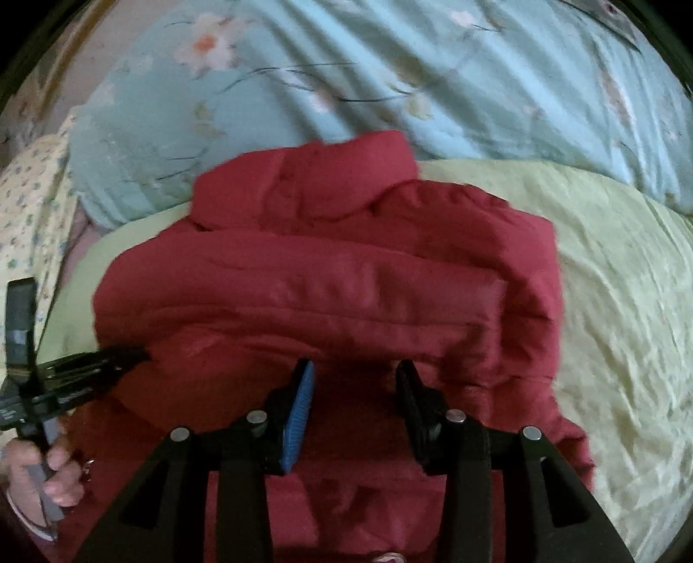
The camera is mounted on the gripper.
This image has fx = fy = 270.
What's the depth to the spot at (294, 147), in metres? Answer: 0.271 m.
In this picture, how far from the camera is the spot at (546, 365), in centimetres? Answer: 11.4 cm.
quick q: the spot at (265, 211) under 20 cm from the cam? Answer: No.
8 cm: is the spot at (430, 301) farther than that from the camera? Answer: Yes.
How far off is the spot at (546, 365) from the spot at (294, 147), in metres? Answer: 0.314 m.
